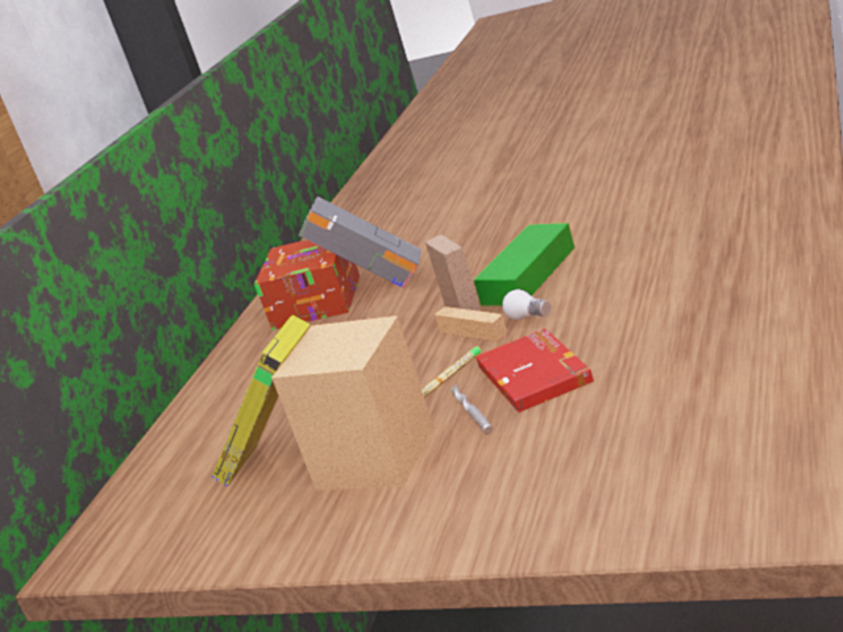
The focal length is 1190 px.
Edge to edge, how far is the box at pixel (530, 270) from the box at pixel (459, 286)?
0.4 inches

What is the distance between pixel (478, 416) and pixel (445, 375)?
3.9 inches

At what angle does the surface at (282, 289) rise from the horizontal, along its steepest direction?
90°

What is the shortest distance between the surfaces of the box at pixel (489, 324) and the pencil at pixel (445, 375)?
0.9 inches

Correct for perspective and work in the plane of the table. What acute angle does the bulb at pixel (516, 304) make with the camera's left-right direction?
42°

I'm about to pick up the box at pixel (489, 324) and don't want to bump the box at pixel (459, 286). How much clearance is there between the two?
0.2 inches

